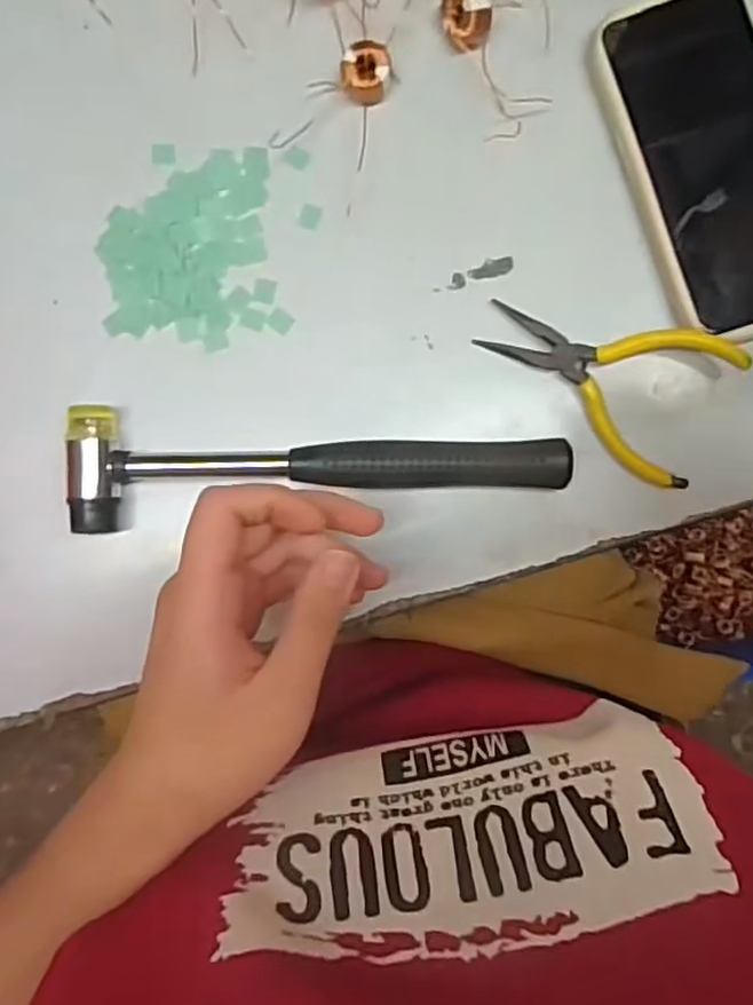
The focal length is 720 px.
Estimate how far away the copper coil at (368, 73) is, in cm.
34.8
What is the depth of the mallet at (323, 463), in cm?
34.8
